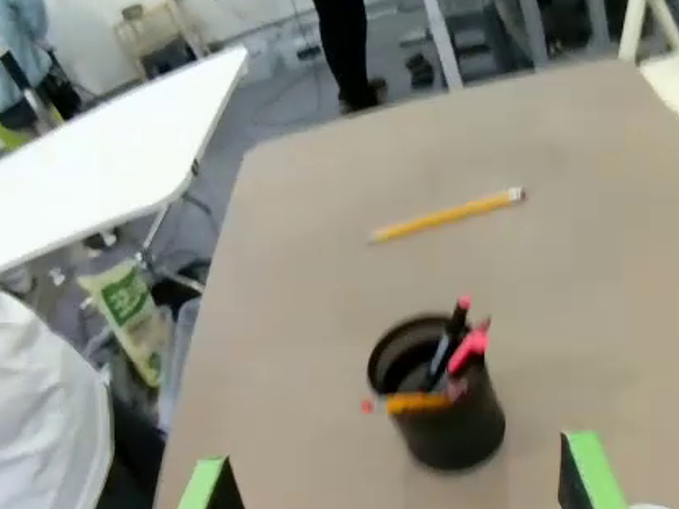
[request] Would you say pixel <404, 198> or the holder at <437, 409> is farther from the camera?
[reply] pixel <404, 198>
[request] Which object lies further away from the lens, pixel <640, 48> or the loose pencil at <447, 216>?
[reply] pixel <640, 48>
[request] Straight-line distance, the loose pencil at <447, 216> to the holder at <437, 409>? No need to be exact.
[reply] 31 cm
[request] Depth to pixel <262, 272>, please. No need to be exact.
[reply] 69 cm
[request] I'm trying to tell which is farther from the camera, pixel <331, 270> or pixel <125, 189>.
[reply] pixel <125, 189>
